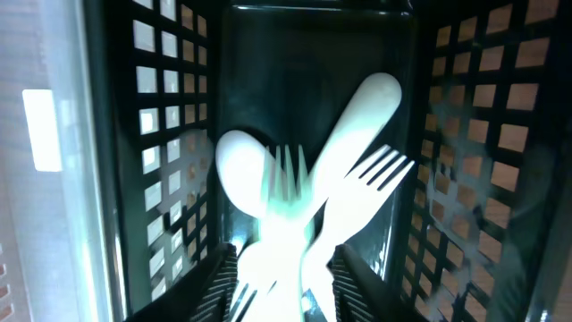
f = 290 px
Along the approach axis only, how far from the fingertips to the white plastic fork at 356,200? Round it.
Roughly 6 cm.
If the jaws kept going straight ahead, would they pass within 3 cm of the white plastic fork at 356,200?
No.
